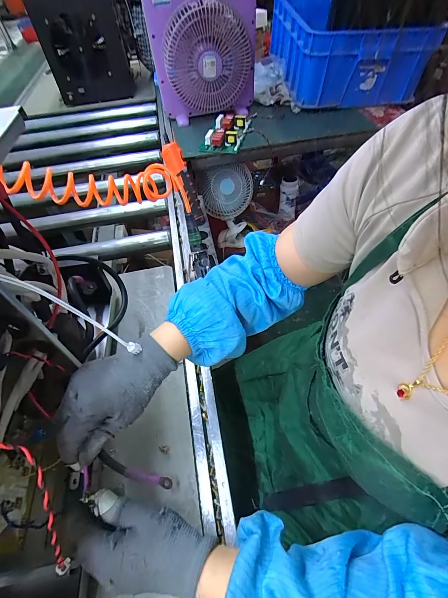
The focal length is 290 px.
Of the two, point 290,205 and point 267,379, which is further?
point 290,205

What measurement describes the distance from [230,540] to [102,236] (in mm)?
962

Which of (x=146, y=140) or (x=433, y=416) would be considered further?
(x=146, y=140)

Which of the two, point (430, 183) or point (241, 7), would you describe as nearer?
point (430, 183)

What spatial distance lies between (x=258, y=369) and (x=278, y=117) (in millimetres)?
811

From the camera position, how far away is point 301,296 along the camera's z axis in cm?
38.5

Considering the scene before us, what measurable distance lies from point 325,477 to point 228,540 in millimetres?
168

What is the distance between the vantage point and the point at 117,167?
3.223 feet

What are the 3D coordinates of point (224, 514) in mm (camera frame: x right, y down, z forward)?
(0, 274, 359)

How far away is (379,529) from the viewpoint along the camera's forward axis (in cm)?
35.3

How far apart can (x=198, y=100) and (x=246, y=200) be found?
340mm

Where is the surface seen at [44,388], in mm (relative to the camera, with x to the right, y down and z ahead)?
(-223, 111, 358)

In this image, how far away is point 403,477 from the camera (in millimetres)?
209

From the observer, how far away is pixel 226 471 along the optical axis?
0.386 metres

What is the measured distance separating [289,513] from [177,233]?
60.3 centimetres

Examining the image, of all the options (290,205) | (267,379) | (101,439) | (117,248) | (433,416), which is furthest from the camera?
(290,205)

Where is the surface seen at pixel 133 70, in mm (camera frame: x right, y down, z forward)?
(-403, -1013, 1332)

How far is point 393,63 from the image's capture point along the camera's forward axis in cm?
90.3

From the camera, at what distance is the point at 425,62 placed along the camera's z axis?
925mm

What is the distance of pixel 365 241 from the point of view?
249 mm

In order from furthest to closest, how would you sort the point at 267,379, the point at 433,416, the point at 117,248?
1. the point at 117,248
2. the point at 267,379
3. the point at 433,416

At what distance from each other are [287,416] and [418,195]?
37.6cm

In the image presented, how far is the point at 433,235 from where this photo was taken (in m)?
0.175
